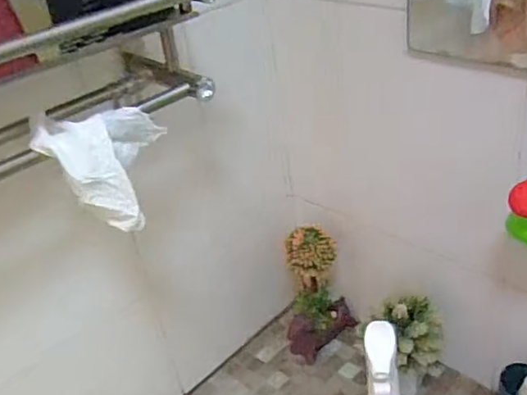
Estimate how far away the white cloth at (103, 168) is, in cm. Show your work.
Opposite edges: (31, 133), (166, 133)
True size ≈ 12.6 cm
Size in the image = 166 - 31 = 135 px
Focal length ≈ 580 px
Depth = focal length · true size / size in the image = 580 · 12.6 / 135 = 54.1 cm
